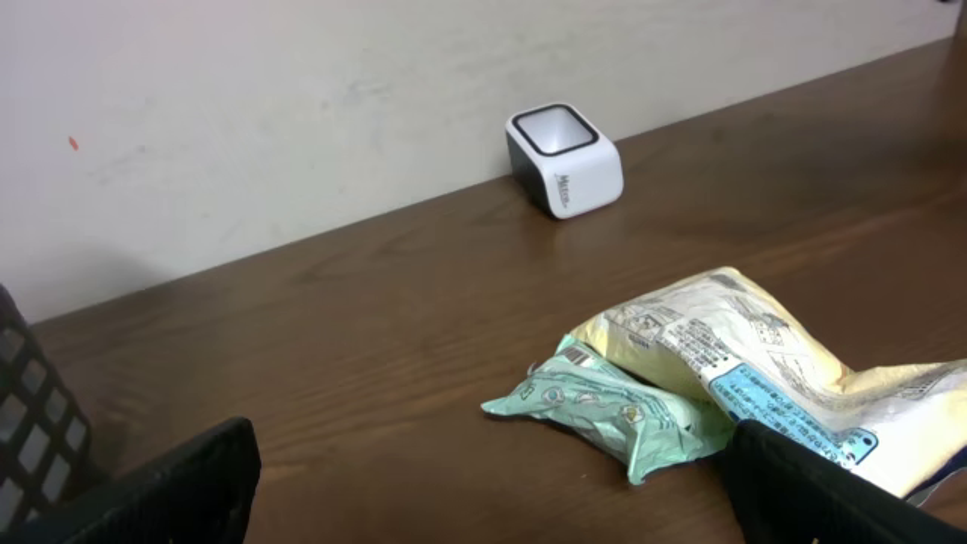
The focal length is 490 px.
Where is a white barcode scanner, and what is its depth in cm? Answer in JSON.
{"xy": [565, 160], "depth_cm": 47.7}
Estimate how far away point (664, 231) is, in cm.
45.2
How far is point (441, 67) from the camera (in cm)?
54.3
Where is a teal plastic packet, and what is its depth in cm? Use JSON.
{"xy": [659, 429], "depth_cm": 24.2}
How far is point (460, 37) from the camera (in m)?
0.535
